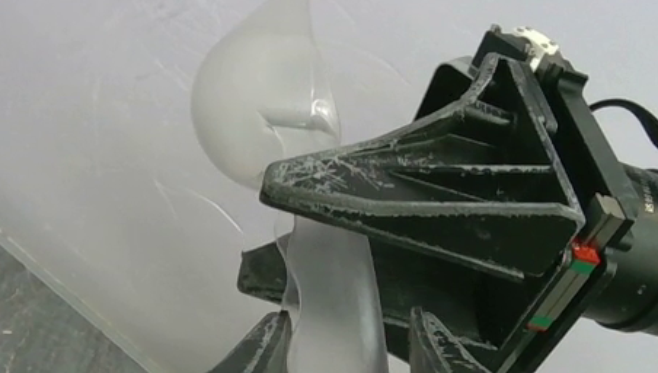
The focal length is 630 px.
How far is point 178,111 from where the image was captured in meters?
0.597

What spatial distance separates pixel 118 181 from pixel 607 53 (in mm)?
460

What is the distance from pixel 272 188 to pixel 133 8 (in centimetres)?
47.6

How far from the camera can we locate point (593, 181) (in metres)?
0.181

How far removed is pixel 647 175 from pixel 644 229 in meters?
0.023

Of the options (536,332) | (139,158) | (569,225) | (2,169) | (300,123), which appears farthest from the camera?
(2,169)

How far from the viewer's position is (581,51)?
0.496 meters

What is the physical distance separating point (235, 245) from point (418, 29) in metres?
0.269

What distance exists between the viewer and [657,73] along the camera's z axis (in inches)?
19.10

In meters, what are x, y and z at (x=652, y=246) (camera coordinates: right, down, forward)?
(0.100, 0.019, 0.189)

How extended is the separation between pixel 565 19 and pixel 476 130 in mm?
338

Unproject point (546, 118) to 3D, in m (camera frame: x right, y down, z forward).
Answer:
(0.069, -0.021, 0.198)

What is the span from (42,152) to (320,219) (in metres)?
0.565

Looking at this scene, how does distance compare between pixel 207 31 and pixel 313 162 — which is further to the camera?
pixel 207 31

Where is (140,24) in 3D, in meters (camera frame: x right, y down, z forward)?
(-0.166, -0.142, 0.581)

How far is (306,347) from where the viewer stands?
13.9 cm

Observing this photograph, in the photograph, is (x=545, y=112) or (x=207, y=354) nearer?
(x=545, y=112)

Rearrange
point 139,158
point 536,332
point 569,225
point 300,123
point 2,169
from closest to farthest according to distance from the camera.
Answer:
point 569,225 < point 536,332 < point 300,123 < point 139,158 < point 2,169

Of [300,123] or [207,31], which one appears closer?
[300,123]

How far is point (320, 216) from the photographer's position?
0.159 metres

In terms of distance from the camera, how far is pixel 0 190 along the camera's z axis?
666mm

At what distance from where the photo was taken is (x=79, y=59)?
0.608 m

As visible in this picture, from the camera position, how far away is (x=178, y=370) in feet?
2.147
